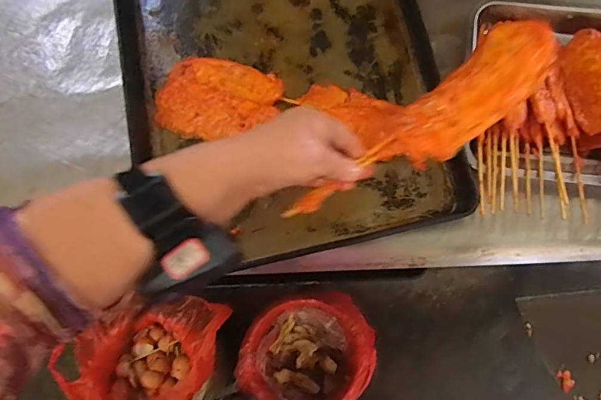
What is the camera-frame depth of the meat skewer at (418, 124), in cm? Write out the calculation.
Opposite edges: (304, 214), (519, 21)
True size across the line of sight ≈ 25.4 cm
Size in the image = sqrt((519 - 304)^2 + (214 - 21)^2) = 289 px
Focal length ≈ 440 px
Depth = focal length * true size / size in the image = 440 * 25.4 / 289 = 38.7 cm
